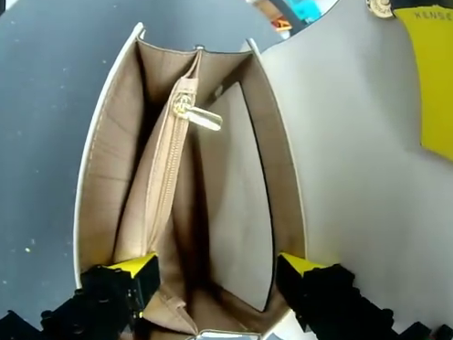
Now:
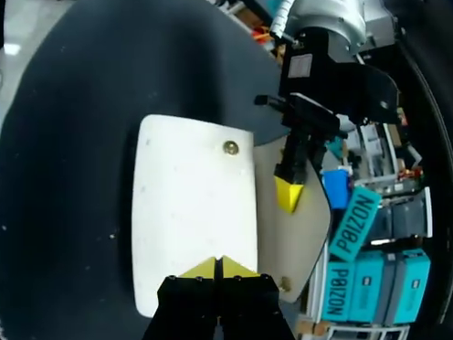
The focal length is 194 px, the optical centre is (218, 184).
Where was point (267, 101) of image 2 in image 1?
moved
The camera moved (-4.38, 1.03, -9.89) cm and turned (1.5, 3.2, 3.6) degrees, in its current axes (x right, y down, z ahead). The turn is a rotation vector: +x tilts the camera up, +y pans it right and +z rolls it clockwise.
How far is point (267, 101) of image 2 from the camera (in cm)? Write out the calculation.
Same point in image 1: it moved, so can't triangulate
Depth ≈ 14.5 cm
